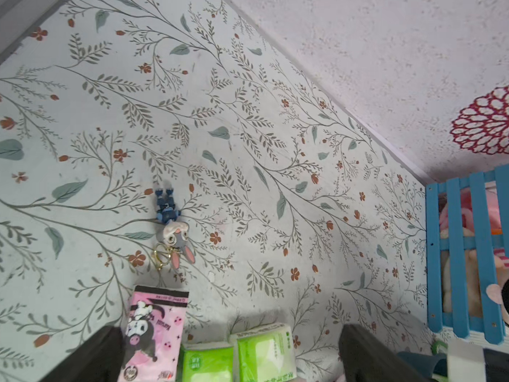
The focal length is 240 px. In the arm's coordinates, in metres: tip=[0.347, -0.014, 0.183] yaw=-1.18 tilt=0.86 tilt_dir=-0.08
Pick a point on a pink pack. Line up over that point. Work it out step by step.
Pink pack: at (157, 305)
Going straight down, the gripper lands at: (161, 300)
Error right in the image ≈ -0.003 m
Error up in the image ≈ -0.005 m
Image right, in the arm's axes = (cos(yaw), sin(yaw)) = (cos(-1.18), sin(-1.18)) = (0.381, -0.925)
Image up, in the arm's axes = (-sin(yaw), cos(yaw)) = (0.925, 0.381)
Move = error right × image right + error up × image up = -0.003 × (0.381, -0.925) + (-0.005) × (0.925, 0.381) = (-0.006, 0.001) m
Goal = tip + move = (0.347, -0.014) + (-0.006, 0.001) = (0.341, -0.013) m
Distance to move = √((-0.006)² + 0.001²) = 0.006 m
Lined up to begin with (within 0.02 m)? 0.006 < 0.02, so yes
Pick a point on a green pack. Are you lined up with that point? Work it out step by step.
Green pack: at (205, 377)
Going straight down, the gripper lands at: (161, 300)
Error right in the image ≈ 0.047 m
Error up in the image ≈ -0.068 m
Image right, in the arm's axes = (cos(yaw), sin(yaw)) = (cos(-1.18), sin(-1.18)) = (0.381, -0.925)
Image up, in the arm's axes = (-sin(yaw), cos(yaw)) = (0.925, 0.381)
Move = error right × image right + error up × image up = 0.047 × (0.381, -0.925) + (-0.068) × (0.925, 0.381) = (-0.045, -0.069) m
Goal = tip + move = (0.347, -0.014) + (-0.045, -0.069) = (0.302, -0.083) m
Distance to move = √((-0.045)² + (-0.069)²) = 0.082 m
Lined up (within 0.02 m)? 0.082 ≥ 0.02, so no
